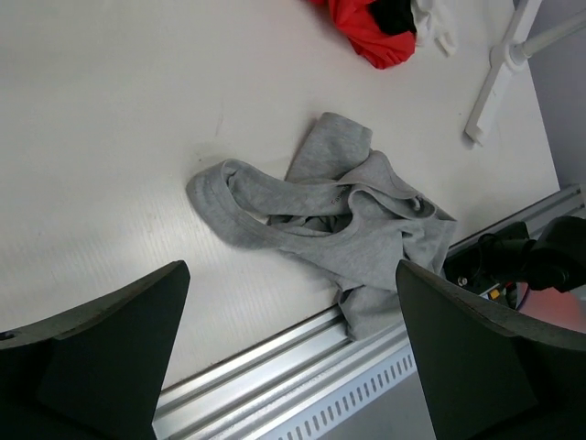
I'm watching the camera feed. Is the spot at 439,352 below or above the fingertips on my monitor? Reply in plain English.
The spot at 439,352 appears below the fingertips in the picture.

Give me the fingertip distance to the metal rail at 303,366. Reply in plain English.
That's about 291 millimeters.

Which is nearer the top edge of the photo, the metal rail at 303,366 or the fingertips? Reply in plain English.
The fingertips are closer to the top edge than the metal rail at 303,366.

